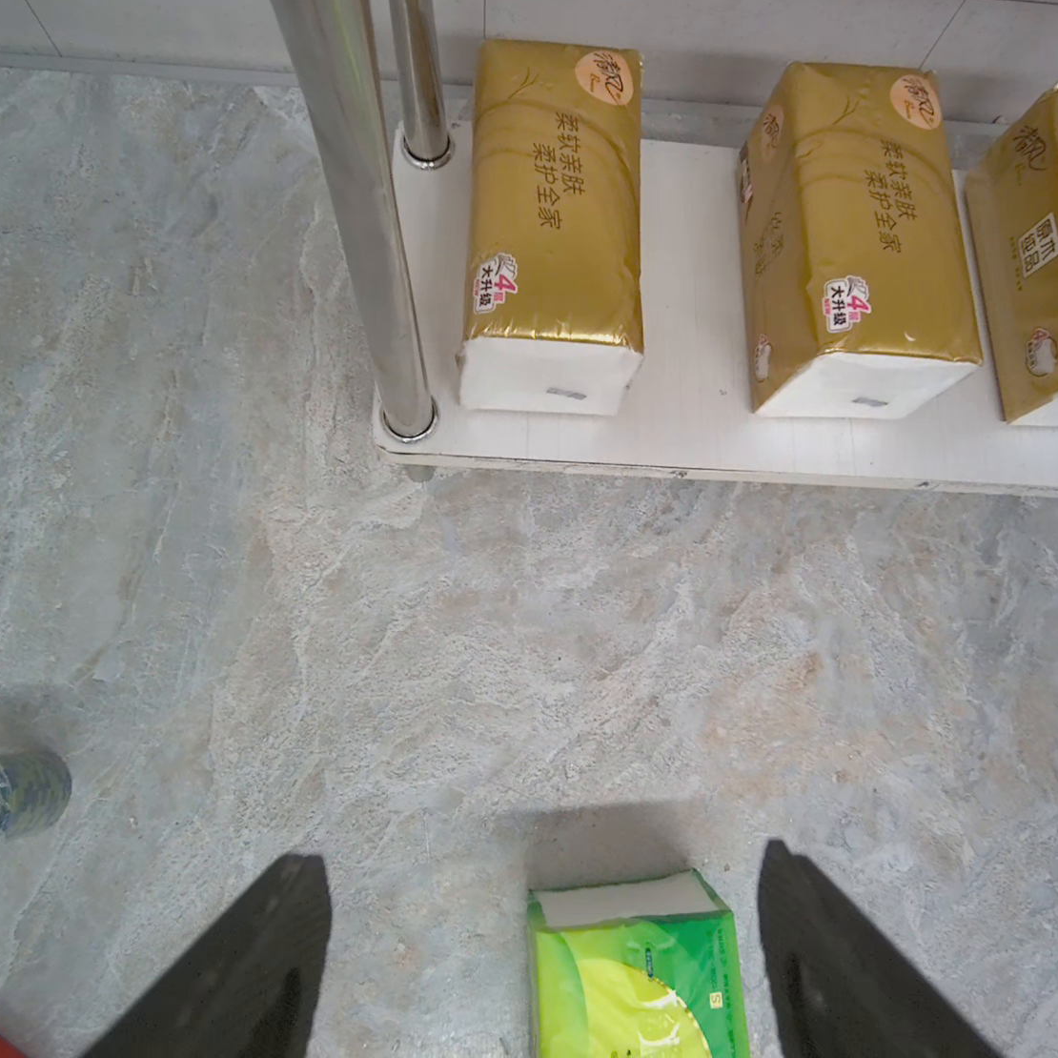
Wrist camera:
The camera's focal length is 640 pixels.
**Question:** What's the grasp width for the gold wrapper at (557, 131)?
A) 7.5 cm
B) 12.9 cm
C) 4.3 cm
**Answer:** A) 7.5 cm

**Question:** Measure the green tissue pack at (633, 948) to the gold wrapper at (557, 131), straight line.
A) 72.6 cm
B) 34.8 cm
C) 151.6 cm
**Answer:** B) 34.8 cm

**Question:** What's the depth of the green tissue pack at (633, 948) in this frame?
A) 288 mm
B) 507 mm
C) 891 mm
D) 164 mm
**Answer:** A) 288 mm

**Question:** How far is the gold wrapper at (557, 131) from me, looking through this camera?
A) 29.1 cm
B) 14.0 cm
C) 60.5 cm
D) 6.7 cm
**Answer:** A) 29.1 cm

